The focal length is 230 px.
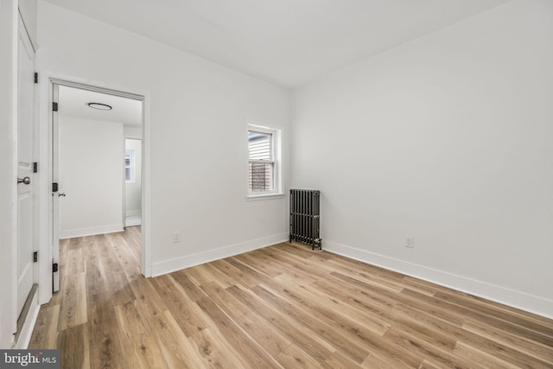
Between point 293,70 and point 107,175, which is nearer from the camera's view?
point 293,70

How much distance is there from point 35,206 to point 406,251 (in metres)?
3.76

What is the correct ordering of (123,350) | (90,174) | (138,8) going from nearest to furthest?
(123,350)
(138,8)
(90,174)

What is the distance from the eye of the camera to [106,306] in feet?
6.57

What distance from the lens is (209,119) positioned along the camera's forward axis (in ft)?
10.1

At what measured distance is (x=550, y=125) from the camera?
1876mm

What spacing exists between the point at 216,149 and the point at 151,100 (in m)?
0.94

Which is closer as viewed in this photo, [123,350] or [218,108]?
[123,350]

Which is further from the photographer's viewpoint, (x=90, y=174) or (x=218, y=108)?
(x=90, y=174)

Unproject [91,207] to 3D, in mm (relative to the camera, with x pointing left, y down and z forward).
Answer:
(3772, 475, 4656)

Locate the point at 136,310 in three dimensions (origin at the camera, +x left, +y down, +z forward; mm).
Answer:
(1193, 1072, 1943)

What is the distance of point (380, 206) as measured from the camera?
9.67ft

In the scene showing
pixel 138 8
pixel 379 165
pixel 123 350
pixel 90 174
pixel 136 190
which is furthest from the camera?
pixel 136 190

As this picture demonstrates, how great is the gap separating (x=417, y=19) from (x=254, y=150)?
272 cm

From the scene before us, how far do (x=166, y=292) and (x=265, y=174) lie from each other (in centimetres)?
239

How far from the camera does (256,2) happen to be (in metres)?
2.02

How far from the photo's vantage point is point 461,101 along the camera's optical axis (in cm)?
229

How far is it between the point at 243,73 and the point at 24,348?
3518mm

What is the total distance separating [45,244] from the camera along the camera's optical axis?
204 centimetres

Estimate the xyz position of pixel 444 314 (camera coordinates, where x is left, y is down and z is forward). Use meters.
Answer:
(-1.41, 1.09, 1.92)

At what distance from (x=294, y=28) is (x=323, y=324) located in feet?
9.14

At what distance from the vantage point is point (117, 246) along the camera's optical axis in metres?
3.81

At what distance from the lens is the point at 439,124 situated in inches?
96.2
